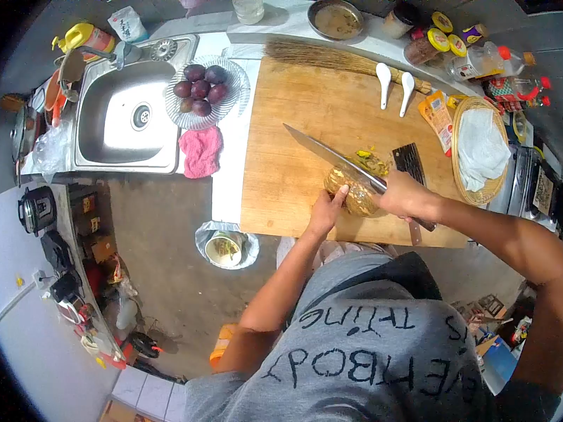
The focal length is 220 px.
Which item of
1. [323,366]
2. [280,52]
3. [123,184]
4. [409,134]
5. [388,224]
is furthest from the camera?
[123,184]

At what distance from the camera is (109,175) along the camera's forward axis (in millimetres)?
1247

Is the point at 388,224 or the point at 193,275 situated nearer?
the point at 388,224

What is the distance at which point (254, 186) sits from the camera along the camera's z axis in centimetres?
52.4

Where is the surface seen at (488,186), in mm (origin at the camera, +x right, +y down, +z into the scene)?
(655, -81, 448)

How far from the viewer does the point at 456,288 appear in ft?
5.135

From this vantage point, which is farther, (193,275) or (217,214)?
(193,275)

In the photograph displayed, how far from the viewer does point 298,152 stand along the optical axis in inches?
19.51

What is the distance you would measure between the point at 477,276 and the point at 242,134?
247.5 centimetres

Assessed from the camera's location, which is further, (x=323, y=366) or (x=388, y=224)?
(x=388, y=224)

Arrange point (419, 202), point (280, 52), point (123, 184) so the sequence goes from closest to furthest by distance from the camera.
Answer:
point (419, 202), point (280, 52), point (123, 184)

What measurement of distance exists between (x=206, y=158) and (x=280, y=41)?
1.132 ft

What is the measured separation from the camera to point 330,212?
1.291ft

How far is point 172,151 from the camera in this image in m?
0.528

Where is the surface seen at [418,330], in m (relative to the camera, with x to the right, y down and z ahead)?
(0.122, 0.110, 0.145)

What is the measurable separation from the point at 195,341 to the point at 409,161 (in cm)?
211.3

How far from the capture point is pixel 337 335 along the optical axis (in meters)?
0.170

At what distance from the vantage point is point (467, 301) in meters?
1.651

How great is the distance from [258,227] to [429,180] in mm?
498

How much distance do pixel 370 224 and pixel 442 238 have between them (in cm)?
28.5

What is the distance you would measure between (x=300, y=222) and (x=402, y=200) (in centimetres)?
30.7

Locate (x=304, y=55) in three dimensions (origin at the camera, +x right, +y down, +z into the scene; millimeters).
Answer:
(45, -365, 411)

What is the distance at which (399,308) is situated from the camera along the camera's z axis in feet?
0.571
